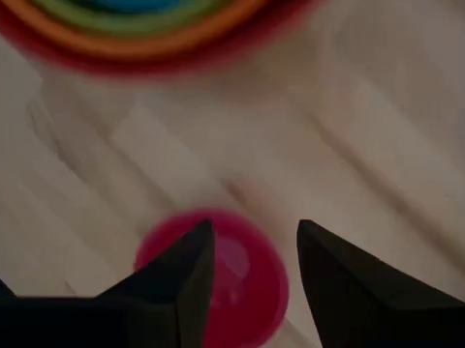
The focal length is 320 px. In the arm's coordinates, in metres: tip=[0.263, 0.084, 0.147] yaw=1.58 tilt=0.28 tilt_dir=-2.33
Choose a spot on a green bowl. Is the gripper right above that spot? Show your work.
Green bowl: pixel (119, 24)
Where the gripper would land: (279, 167)
Offset right in the image ≈ -0.137 m
Offset up in the image ≈ 0.119 m
Image right, in the arm's axes = (cos(yaw), sin(yaw)) = (cos(1.58), sin(1.58)) = (-0.009, 1.000)
Image up, in the arm's axes = (-sin(yaw), cos(yaw)) = (-1.000, -0.009)
Move = offset right * image right + offset up * image up = -0.137 * (-0.009, 1.000) + 0.119 * (-1.000, -0.009) = (-0.118, -0.138) m
New position = tip + move = (0.263, 0.084) + (-0.118, -0.138) = (0.145, -0.054) m
Distance to move = sqrt((-0.118)^2 + (-0.138)^2) = 0.182 m
Lined up (within 0.02 m)? 0.182 >= 0.02, so no
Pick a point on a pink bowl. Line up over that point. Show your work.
Pink bowl: pixel (250, 283)
Where the gripper would land: (279, 167)
Offset right in the image ≈ -0.019 m
Offset up in the image ≈ -0.091 m
Image right, in the arm's axes = (cos(yaw), sin(yaw)) = (cos(1.58), sin(1.58)) = (-0.009, 1.000)
Image up, in the arm's axes = (-sin(yaw), cos(yaw)) = (-1.000, -0.009)
Move = offset right * image right + offset up * image up = -0.019 * (-0.009, 1.000) + (-0.091) * (-1.000, -0.009) = (0.091, -0.018) m
New position = tip + move = (0.263, 0.084) + (0.091, -0.018) = (0.354, 0.066) m
Distance to move = sqrt(0.091^2 + (-0.018)^2) = 0.093 m
Already lined up (within 0.02 m)? 0.093 >= 0.02, so no
